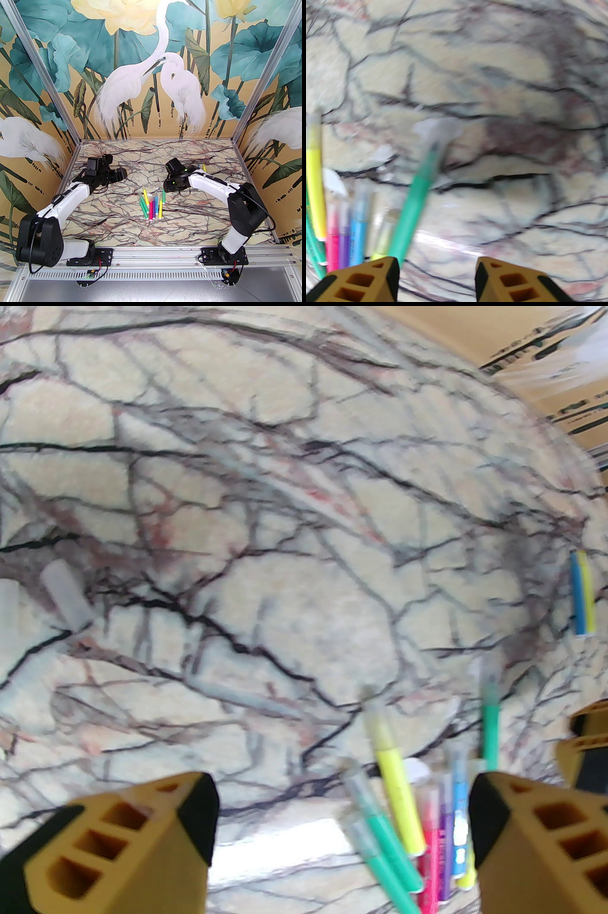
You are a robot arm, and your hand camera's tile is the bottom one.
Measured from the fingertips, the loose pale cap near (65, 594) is 0.16 m away.
